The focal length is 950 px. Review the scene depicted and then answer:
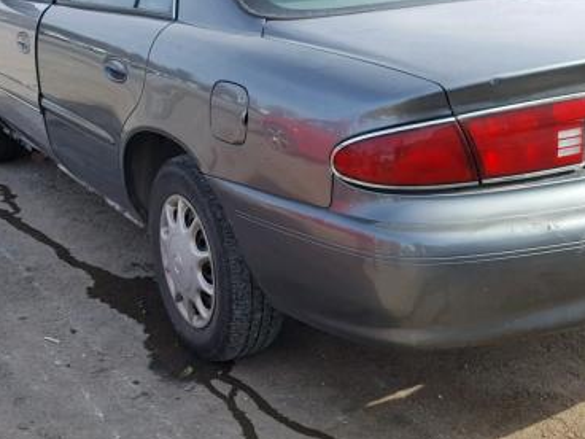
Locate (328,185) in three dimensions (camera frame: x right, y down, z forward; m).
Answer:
(0.10, -0.09, 2.53)

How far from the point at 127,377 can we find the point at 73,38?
4.75 ft

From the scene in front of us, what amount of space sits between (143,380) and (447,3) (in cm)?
164

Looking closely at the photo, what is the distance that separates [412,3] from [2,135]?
10.6 feet

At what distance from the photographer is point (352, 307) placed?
2571 mm

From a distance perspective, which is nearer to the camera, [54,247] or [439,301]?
[439,301]

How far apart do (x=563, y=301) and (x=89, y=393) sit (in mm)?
1591

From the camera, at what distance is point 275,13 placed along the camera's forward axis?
119 inches

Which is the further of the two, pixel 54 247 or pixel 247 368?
pixel 54 247

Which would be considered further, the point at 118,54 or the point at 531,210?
the point at 118,54

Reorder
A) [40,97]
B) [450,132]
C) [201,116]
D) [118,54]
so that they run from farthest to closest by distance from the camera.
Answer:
[40,97]
[118,54]
[201,116]
[450,132]

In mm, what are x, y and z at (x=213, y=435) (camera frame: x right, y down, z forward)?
(-236, 653, 2958)

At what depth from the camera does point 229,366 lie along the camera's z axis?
3.34m

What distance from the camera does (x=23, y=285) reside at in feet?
13.4

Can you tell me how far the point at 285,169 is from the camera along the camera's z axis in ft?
8.69

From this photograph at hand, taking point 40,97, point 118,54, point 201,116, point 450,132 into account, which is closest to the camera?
point 450,132

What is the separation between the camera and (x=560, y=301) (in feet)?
8.32

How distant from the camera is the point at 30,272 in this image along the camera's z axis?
4.21m

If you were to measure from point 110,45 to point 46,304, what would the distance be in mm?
1071

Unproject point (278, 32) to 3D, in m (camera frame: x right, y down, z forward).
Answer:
(-0.04, -0.58, 2.92)

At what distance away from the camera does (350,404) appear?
3.08 m

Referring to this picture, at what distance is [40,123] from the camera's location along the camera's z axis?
4.48m

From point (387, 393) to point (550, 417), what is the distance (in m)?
0.53
